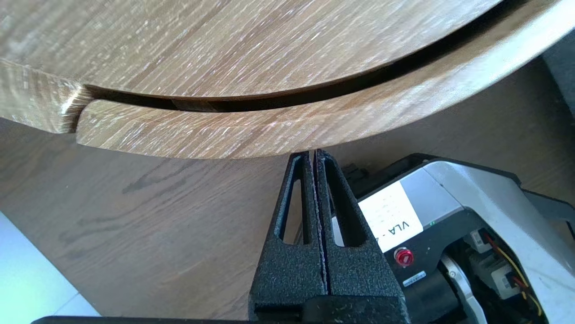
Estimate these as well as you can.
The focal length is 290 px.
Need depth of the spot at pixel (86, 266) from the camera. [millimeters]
809

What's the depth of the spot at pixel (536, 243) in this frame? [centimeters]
50.7

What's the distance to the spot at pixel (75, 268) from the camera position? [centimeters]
81.0

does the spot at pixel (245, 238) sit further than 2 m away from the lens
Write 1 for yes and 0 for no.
0

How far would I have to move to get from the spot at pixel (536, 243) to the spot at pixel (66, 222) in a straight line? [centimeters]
107.2

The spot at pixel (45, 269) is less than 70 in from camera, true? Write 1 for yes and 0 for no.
1

